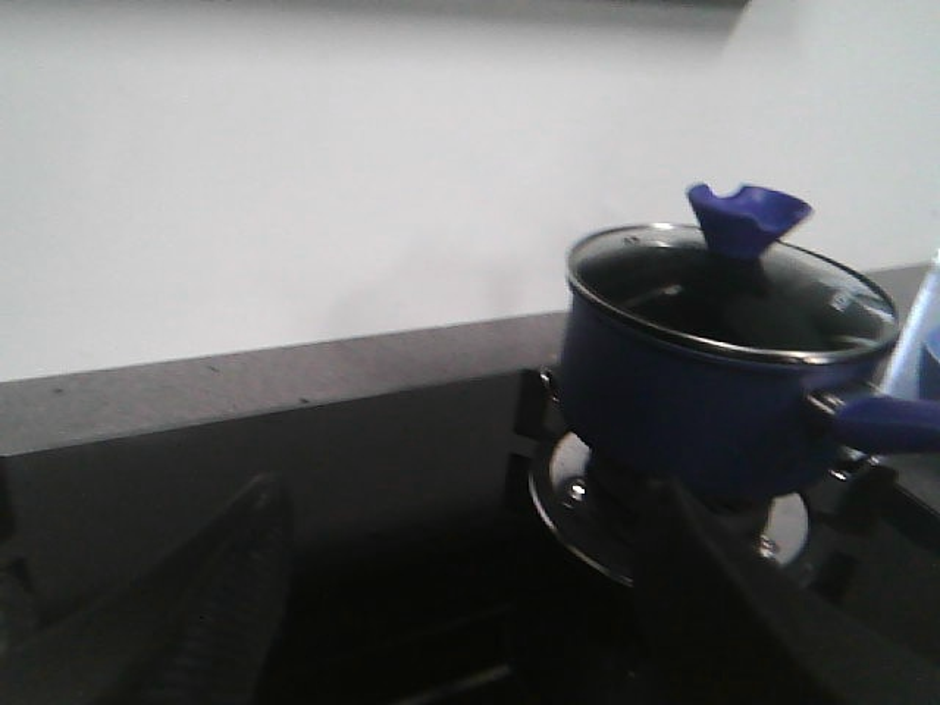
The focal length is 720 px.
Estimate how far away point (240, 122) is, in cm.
50.2
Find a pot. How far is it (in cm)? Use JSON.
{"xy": [723, 351], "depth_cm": 32.0}
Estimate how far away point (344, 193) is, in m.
0.556
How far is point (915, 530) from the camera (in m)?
0.443
